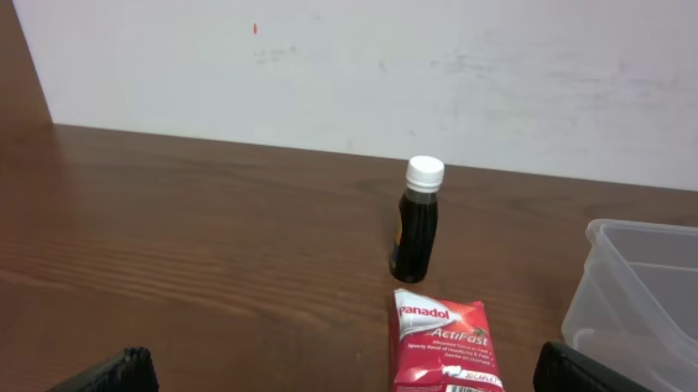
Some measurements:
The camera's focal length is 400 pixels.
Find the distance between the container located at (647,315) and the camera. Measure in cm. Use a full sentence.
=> The camera sees the container located at (647,315) at a depth of 22.3 centimeters.
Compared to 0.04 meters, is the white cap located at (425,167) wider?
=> No.
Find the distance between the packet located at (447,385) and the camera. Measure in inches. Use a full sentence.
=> In this image, the depth of the packet located at (447,385) is roughly 9.8 inches.
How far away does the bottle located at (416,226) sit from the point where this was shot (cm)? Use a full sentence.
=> Looking through the camera, the bottle located at (416,226) is about 33.9 centimeters away.
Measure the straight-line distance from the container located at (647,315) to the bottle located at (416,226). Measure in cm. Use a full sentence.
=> Measured point to point, the container located at (647,315) and the bottle located at (416,226) are 16.5 centimeters apart.
